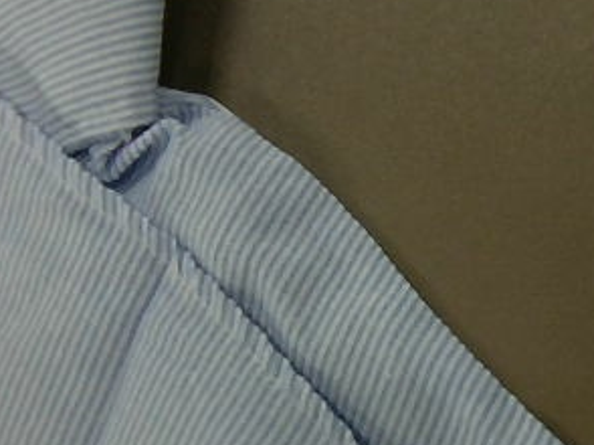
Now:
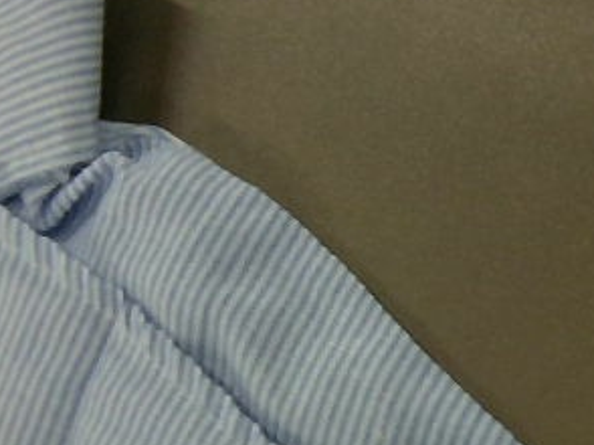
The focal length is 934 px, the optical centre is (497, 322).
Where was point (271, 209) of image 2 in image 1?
[305, 177]
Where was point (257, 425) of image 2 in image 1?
[287, 360]
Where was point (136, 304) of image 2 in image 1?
[187, 251]
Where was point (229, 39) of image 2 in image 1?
[273, 24]
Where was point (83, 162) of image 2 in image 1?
[144, 125]
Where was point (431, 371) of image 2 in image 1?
[434, 324]
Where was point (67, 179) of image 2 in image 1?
[130, 138]
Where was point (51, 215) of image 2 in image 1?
[114, 169]
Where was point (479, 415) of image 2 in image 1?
[472, 363]
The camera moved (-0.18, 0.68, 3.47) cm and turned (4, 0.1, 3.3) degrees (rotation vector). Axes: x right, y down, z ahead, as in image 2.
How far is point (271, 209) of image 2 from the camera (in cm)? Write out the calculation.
Match in image 1: (305, 177)
Lens distortion: small
Without the rotation = (305, 177) rotated by (-4, -0.1, -3.3) degrees = (299, 254)
Shift in y = 254 - 209 = 45 px
Pixels from centre = 254 - 322 = -68 px
Depth = (focal length * move down - pixels from centre * move ahead) / shift = (934 * 0.68 - (-68) * 3.47) / 45 = (635.12 - (-235.96)) / 45 = 871.08 / 45 = 19.4 cm
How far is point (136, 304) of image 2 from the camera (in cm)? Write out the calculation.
Match in image 1: (187, 251)
Lens distortion: small
Without the rotation = (187, 251) rotated by (-4, -0.1, -3.3) degrees = (184, 334)
Shift in x = 184 - 136 = 48 px
Pixels from centre = 184 - 497 = -313 px
Depth = (focal length * move right - pixels from centre * move ahead) / shift = (934 * (-0.18) - (-313) * 3.47) / 48 = (-168.12 - (-1086.11)) / 48 = 917.99 / 48 = 19.1 cm
